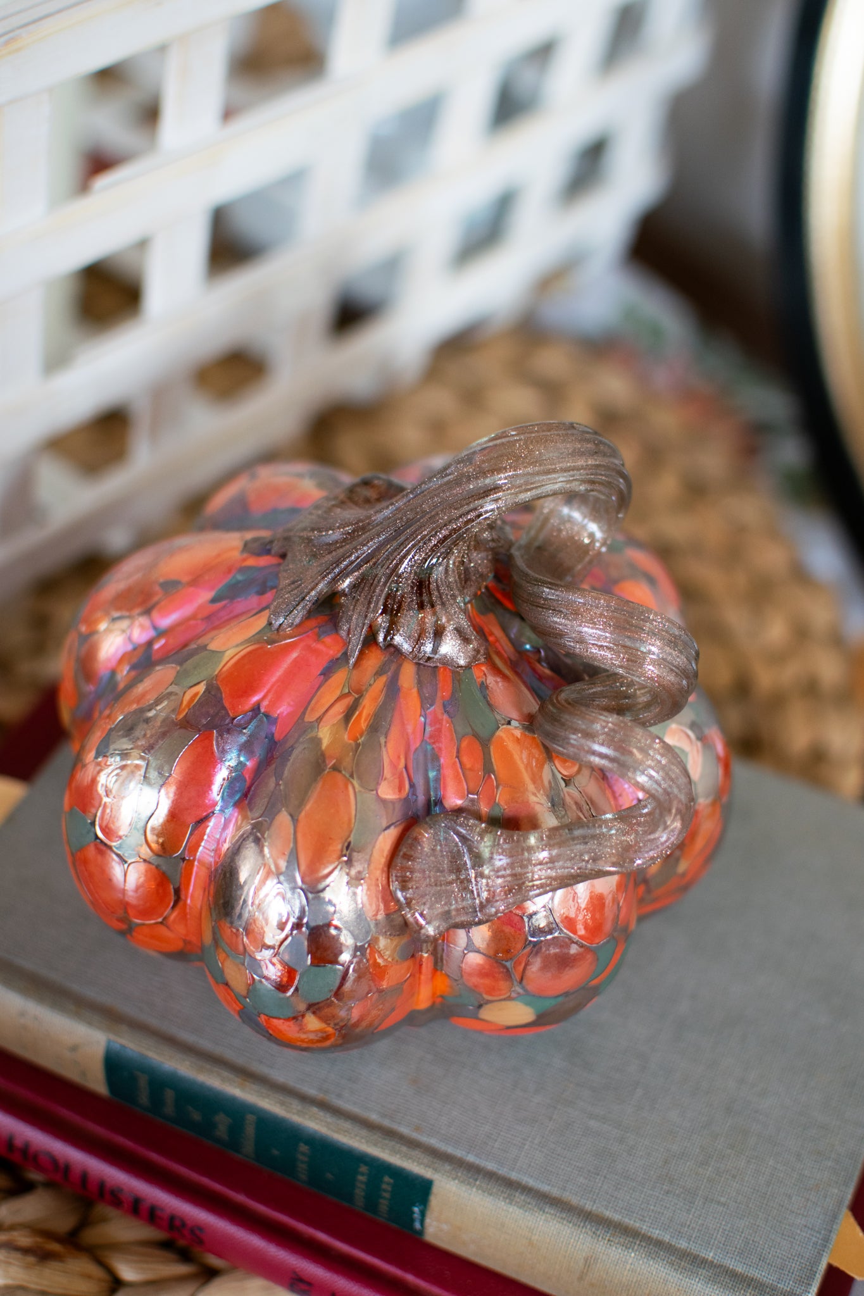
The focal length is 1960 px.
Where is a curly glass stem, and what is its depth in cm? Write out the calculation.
Position in the image: (576, 731)
Opposite edges: (483, 922), (611, 502)
Size in the image = √((611 − 483)² + (922 − 502)²) = 439 px
Actual size ≈ 8.8 cm
Distance = focal length × actual size ÷ size in the image = 1960 × 8.8 ÷ 439 = 39.3 cm
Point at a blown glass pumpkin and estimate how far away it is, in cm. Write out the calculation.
Position in the image: (393, 740)
Opposite edges: (66, 823), (693, 667)
Size in the image = √((693 − 66)² + (823 − 667)²) = 646 px
Actual size ≈ 13.3 cm
Distance = focal length × actual size ÷ size in the image = 1960 × 13.3 ÷ 646 = 40.4 cm
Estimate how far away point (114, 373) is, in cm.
54.1
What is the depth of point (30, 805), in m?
0.48
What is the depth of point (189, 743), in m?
0.40
